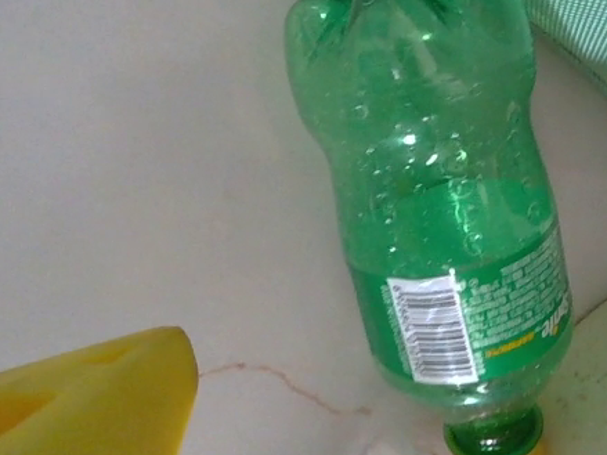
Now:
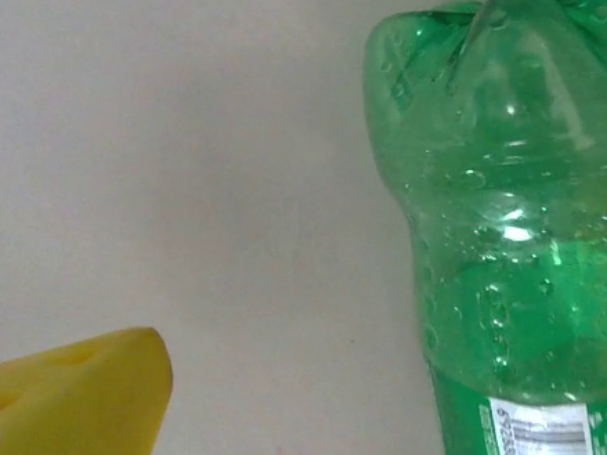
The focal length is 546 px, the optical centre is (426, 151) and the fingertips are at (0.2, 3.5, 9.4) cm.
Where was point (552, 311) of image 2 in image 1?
[425, 208]
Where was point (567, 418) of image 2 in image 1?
[442, 286]
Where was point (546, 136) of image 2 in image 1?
[412, 79]
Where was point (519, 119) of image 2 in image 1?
[391, 69]
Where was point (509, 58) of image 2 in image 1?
[381, 26]
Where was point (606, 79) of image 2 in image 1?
[451, 37]
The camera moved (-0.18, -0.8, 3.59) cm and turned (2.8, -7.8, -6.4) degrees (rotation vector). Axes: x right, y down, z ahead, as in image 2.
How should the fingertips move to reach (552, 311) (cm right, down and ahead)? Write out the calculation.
Match in image 1: (425, 208)
Lens distortion: small
With the camera's turn undone = (425, 208) rotated by (-2.8, 7.8, 6.4) degrees = (492, 239)
Parallax in y = 239 - 311 = -72 px
Pixels from centre = 239 - 151 = 88 px
Depth = (focal length * move down - pixels from centre * move ahead) / parallax = (546 * (-0.8) - 88 * 3.59) / (-72) = (-436.8 - 315.92) / (-72) = -752.72 / (-72) = 10.5 cm
Right of the camera = (x - centre x) * depth / focal length = (552 - 426) * 10.5 / 546 = 2.4 cm
Down from the camera = (y - centre y) * depth / focal length = (311 - 151) * 10.5 / 546 = 3.1 cm
Offset = (right, down, depth) - fingertips = (2.4, 3.1, 10.5) - (0.2, 3.5, 9.4) = (2.2, -0.4, 1.1) cm
Between the fingers? maybe
